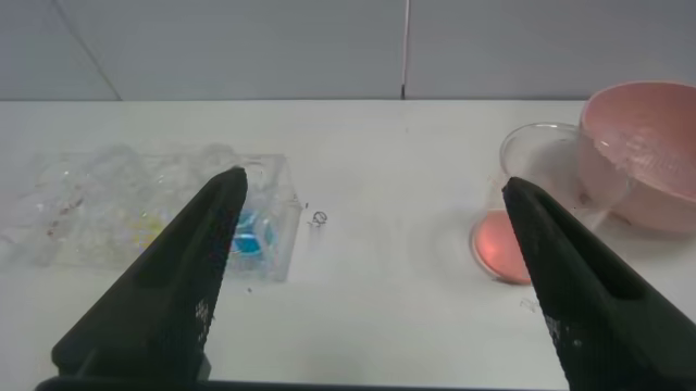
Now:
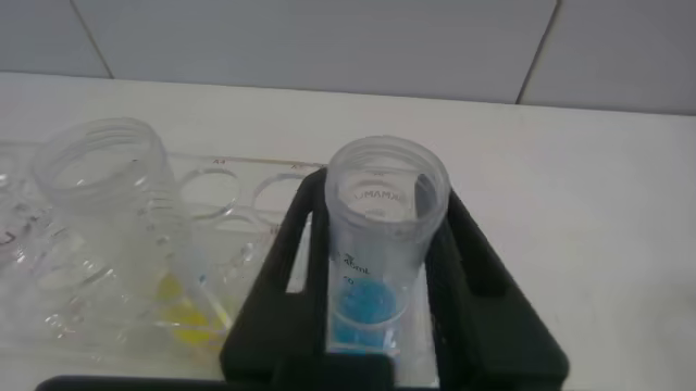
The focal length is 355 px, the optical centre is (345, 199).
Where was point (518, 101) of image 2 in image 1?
[403, 97]
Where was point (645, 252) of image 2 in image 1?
[446, 195]
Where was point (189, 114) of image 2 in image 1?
[176, 121]
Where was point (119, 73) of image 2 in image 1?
[126, 96]
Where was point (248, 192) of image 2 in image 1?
[210, 172]
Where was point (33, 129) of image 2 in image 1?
[76, 138]
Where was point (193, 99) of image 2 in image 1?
[178, 110]
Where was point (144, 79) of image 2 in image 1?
[145, 97]
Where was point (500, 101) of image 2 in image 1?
[391, 98]
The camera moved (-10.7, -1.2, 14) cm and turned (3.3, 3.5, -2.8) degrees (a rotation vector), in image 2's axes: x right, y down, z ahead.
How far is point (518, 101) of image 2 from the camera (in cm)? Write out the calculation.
Match in image 1: (403, 97)
Lens distortion: small
With the camera's turn undone = (403, 97) rotated by (-3.3, -3.5, 2.8) degrees = (385, 122)
Disparity in x = 385 - 518 = -133 px
Pixels from centre = 385 - 345 = 40 px
Depth = (focal length * move right - pixels from centre * move ahead) / disparity = (355 * (-10.7) - 40 * 14) / (-133) = (-3798.5 - 560) / (-133) = -4358.5 / (-133) = 32.8 cm
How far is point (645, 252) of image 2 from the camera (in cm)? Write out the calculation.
Match in image 1: (446, 195)
Lens distortion: small
With the camera's turn undone = (446, 195) rotated by (-3.3, -3.5, 2.8) degrees = (423, 220)
Disparity in x = 423 - 645 = -222 px
Pixels from centre = 423 - 345 = 78 px
Depth = (focal length * move right - pixels from centre * move ahead) / disparity = (355 * (-10.7) - 78 * 14) / (-222) = (-3798.5 - 1092) / (-222) = -4890.5 / (-222) = 22.0 cm
